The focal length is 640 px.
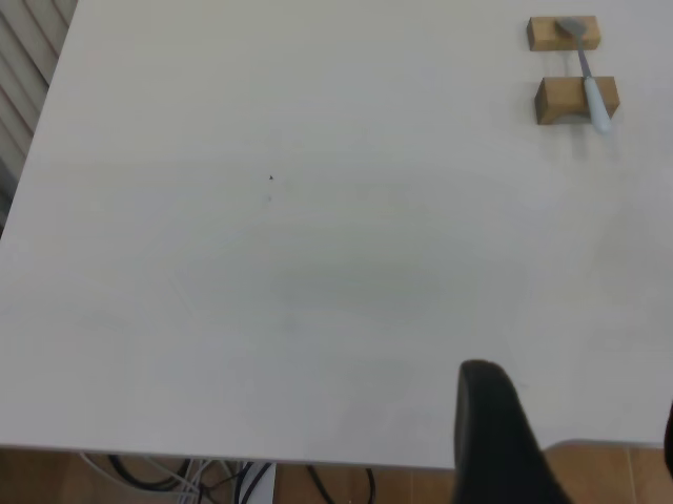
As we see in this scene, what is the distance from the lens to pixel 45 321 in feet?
1.622

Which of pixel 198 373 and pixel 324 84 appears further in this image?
pixel 324 84

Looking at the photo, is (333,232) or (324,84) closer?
(333,232)

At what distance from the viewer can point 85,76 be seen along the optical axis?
0.597 metres

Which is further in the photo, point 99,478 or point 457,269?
point 99,478

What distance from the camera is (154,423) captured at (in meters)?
0.460

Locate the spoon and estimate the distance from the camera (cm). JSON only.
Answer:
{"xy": [591, 89], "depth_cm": 53.4}

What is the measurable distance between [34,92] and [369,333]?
0.543 meters

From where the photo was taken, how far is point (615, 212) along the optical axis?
52.3 centimetres

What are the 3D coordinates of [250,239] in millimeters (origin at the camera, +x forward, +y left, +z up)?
(521, 75, 16)

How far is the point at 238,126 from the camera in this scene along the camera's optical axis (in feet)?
1.868

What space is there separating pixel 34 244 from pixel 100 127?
4.73 inches

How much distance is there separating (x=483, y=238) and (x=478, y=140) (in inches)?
3.77

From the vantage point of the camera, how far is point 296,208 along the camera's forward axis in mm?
532

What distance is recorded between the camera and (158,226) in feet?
1.732

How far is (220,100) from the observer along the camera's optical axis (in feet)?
1.908

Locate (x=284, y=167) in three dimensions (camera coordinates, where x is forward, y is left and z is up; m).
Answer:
(0.550, 0.050, 0.079)

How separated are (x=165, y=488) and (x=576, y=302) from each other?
38.30 inches
